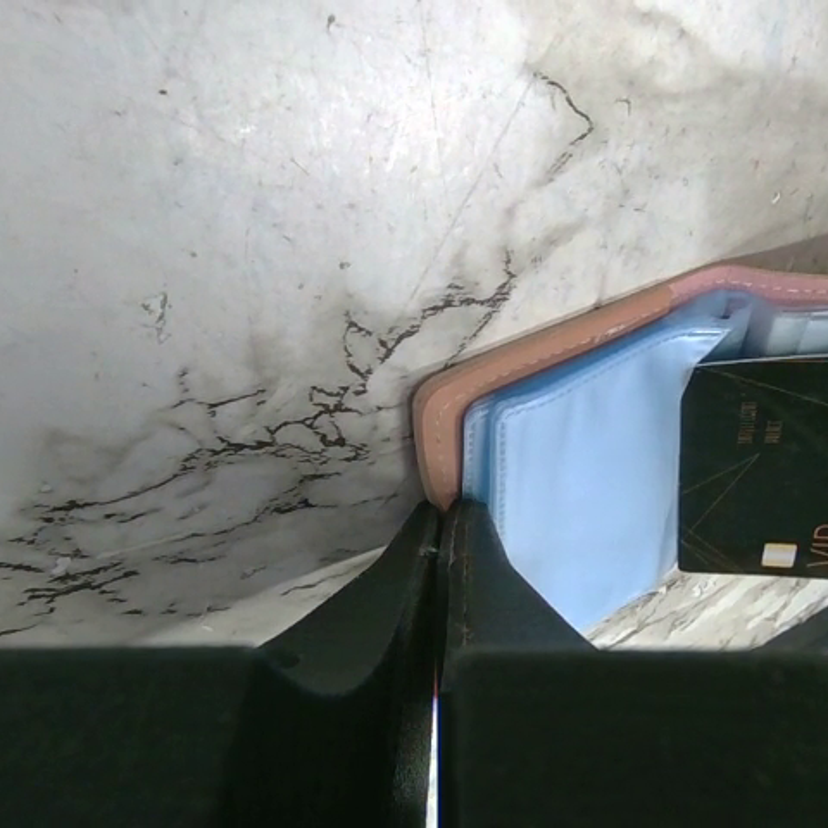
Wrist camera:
<question>Would the gripper have to move left or right to meet the black credit card at 797,457? Answer in a sentence.</question>
<answer>The black credit card at 797,457 lies to the gripper's right.</answer>
<question>Guess how far the black credit card at 797,457 is from the lens. Answer in a sentence.</question>
<answer>As far as I can tell, the black credit card at 797,457 is 18.0 centimeters from the camera.</answer>
